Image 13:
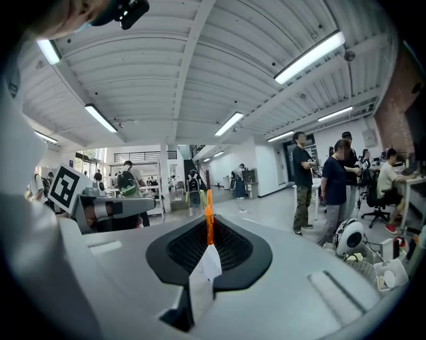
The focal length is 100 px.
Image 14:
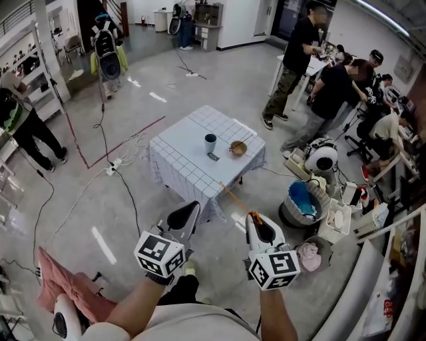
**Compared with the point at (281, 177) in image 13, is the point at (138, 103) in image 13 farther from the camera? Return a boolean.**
False

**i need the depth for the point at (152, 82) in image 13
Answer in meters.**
1.28 m

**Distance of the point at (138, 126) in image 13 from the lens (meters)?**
2.58 m

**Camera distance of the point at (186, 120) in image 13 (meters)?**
2.46 m

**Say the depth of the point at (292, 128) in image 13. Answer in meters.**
3.23 m

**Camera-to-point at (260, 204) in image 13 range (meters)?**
3.26 m

